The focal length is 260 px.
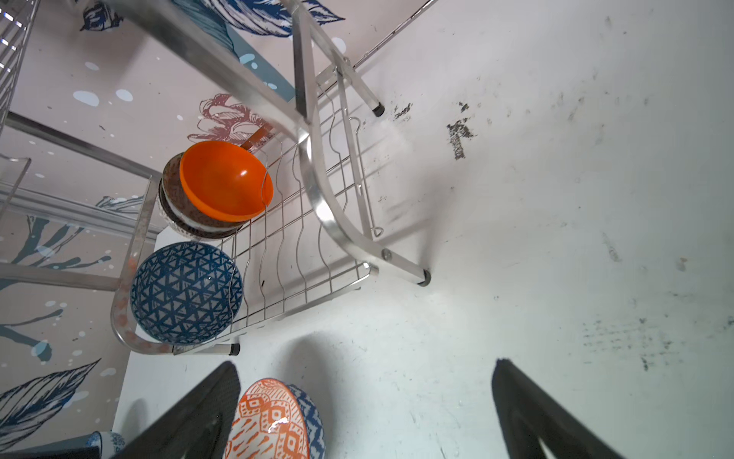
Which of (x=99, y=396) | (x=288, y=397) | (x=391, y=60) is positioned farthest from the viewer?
(x=99, y=396)

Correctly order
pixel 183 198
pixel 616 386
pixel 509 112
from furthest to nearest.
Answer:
pixel 183 198 > pixel 509 112 > pixel 616 386

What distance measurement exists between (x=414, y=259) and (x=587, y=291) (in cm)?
13.6

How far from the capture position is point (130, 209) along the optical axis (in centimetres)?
69.7

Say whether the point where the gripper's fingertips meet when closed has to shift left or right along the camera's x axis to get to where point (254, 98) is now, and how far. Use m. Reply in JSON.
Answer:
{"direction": "left", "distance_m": 0.060}

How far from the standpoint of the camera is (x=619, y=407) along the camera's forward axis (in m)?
0.159

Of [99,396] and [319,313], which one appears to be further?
[99,396]

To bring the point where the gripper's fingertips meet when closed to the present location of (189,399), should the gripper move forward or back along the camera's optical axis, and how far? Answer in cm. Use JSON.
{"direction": "back", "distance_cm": 2.1}

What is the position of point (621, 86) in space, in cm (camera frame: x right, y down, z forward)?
(20.7, -10.6, 20.8)

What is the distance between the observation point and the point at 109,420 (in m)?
0.588

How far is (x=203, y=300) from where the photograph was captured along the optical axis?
1.153 feet

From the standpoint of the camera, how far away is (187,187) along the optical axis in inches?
11.70

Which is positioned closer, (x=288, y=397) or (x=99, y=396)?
(x=288, y=397)

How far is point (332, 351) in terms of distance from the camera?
0.290 meters

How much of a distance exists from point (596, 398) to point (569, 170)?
0.155 metres

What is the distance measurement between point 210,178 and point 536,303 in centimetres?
38.9

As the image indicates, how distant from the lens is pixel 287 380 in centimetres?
31.4

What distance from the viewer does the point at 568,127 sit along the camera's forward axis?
0.728ft

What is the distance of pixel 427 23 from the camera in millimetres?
362

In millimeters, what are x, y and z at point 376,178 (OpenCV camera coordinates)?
(14, -56, 330)

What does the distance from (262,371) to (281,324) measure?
2.42 inches

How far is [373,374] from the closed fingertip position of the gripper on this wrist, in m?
0.183

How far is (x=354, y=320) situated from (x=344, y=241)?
150 mm

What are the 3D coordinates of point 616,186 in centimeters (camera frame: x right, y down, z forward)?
(18.7, -2.7, 19.2)

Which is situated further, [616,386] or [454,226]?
[454,226]

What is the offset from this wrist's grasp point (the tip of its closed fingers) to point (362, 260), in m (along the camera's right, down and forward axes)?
(-0.001, -0.027, 0.088)

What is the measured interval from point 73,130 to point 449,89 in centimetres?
69.4
